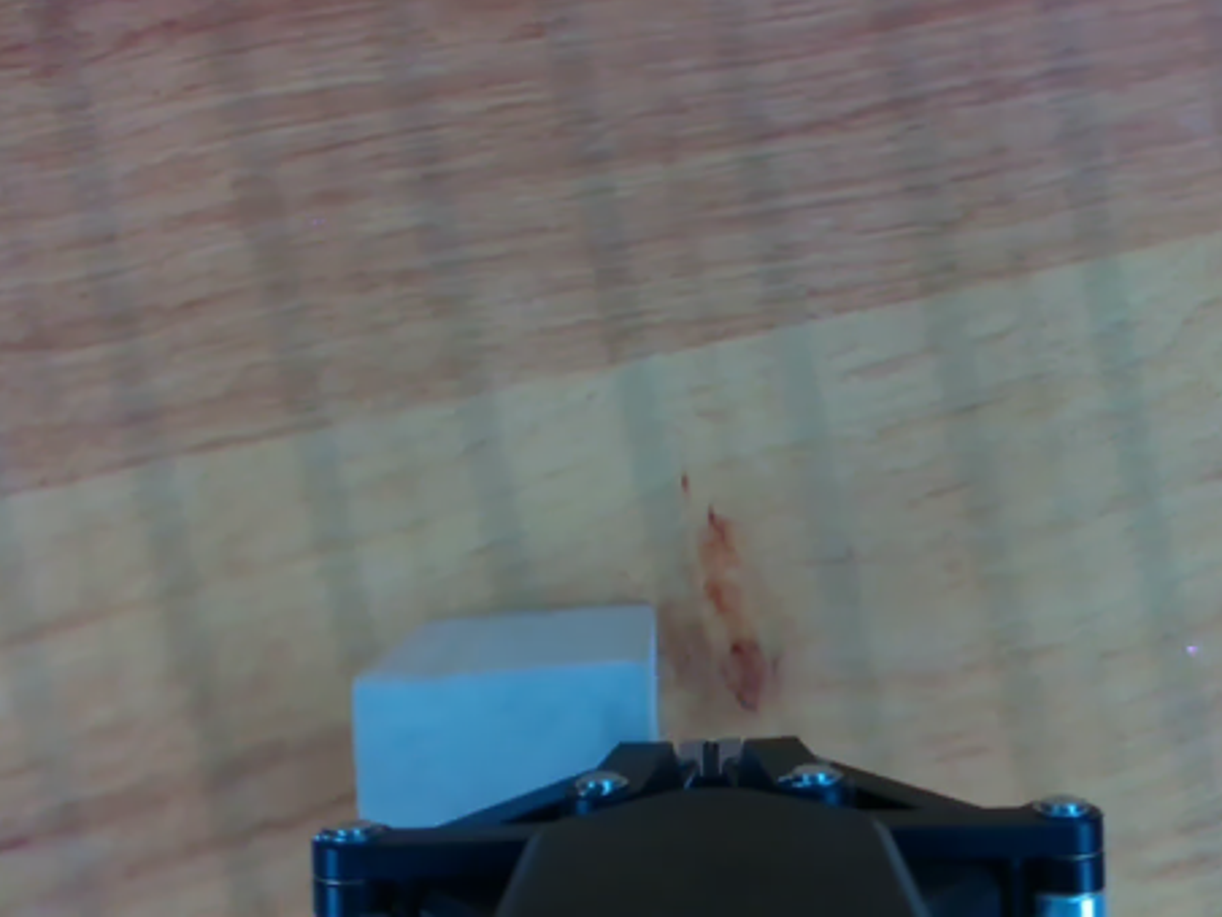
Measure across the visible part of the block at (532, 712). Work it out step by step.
Actual size ~ 6.0 cm
Opposite edges: (356, 730), (655, 701)
Size in the image = sqrt((655 - 356)**2 + (730 - 701)**2) = 300 px
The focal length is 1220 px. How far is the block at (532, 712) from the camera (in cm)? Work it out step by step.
Depth = focal length * actual size / size in the image = 1220 * 6.0 / 300 = 24.4 cm
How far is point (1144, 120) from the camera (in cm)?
30.8
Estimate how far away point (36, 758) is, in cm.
30.4
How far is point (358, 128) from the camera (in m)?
0.301
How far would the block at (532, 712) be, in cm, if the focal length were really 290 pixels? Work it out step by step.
Depth = focal length * actual size / size in the image = 290 * 6.0 / 300 = 5.8 cm
